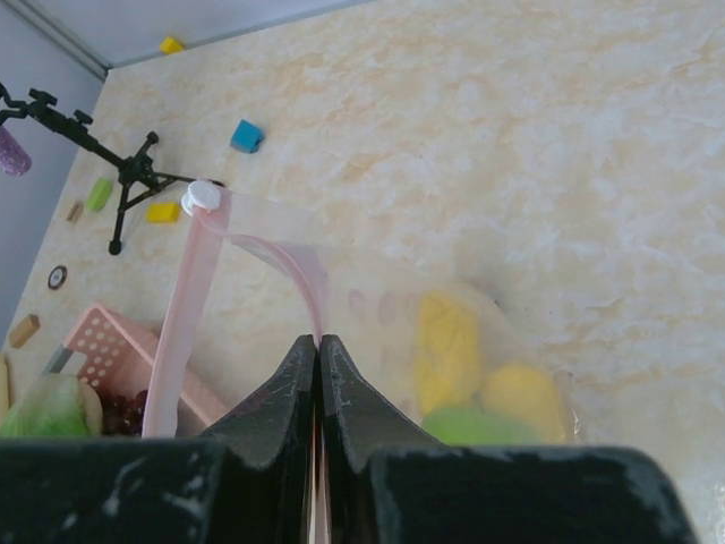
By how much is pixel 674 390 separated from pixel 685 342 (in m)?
0.036

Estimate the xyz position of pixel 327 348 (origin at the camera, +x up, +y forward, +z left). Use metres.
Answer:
(-0.020, 0.127, 0.009)

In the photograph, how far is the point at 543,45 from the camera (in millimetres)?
512

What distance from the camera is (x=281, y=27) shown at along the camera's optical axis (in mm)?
703

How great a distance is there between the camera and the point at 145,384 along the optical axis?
0.564 metres

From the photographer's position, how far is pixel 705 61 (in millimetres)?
440

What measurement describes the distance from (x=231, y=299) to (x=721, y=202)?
47.0cm

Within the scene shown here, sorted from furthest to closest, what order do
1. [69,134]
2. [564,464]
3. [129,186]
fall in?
[129,186] → [69,134] → [564,464]

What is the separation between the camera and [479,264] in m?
0.457

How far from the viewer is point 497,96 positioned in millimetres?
513

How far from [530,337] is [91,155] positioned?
750 mm

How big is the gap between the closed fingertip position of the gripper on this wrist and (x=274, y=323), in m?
0.388

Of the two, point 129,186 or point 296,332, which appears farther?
point 129,186

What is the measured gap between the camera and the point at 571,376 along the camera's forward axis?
0.394 metres

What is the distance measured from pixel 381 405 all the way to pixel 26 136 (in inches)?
37.15

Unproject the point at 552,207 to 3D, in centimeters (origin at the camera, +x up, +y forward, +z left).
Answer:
(5.7, 44.8, -16.9)

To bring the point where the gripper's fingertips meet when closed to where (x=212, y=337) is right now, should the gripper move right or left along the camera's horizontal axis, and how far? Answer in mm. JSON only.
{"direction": "left", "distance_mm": 160}

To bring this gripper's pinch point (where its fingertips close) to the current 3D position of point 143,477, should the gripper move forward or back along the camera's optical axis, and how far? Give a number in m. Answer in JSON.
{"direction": "back", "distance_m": 0.117}

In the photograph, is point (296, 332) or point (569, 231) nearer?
point (569, 231)

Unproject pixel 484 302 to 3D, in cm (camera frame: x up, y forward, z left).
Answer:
(-2.6, 43.7, -10.6)

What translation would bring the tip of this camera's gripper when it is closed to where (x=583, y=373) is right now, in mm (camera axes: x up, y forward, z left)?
(-58, 244, -186)

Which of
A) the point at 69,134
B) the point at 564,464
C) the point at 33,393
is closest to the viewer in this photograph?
the point at 564,464

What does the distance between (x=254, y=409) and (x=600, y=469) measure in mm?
65

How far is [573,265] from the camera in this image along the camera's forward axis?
423mm

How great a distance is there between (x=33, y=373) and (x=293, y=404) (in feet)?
2.438

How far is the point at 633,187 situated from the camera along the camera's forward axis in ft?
1.399

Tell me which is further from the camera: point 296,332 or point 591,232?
point 296,332
